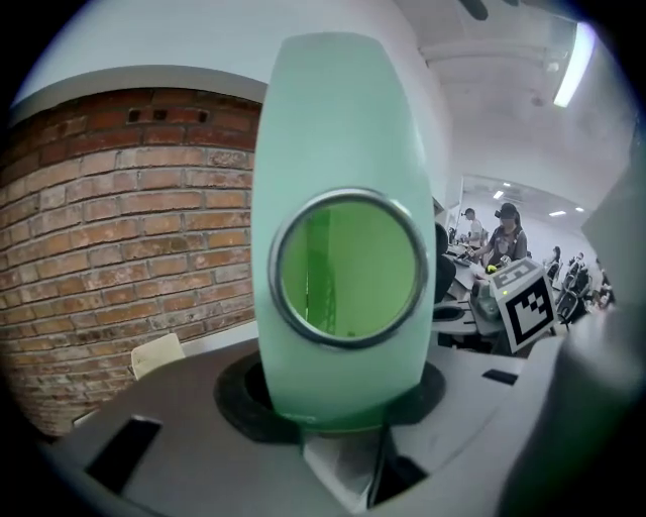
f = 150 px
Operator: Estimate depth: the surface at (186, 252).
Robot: 0.336 m
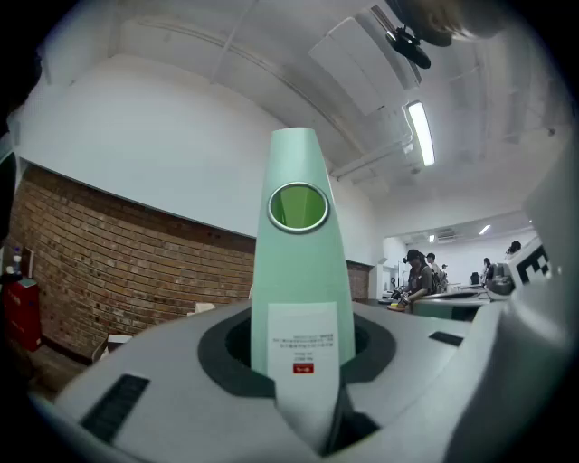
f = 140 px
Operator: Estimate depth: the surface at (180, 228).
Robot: 0.893 m
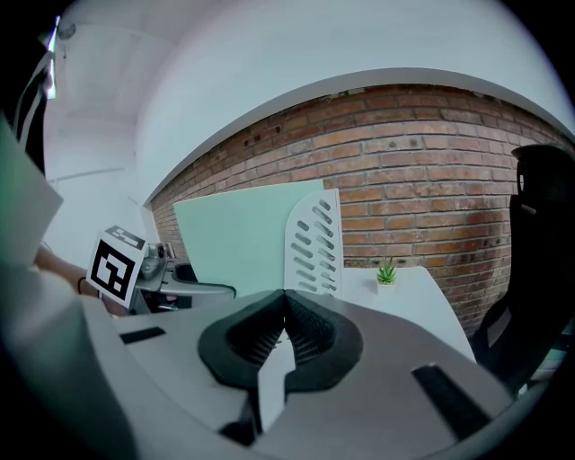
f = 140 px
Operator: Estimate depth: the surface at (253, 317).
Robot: 0.070 m
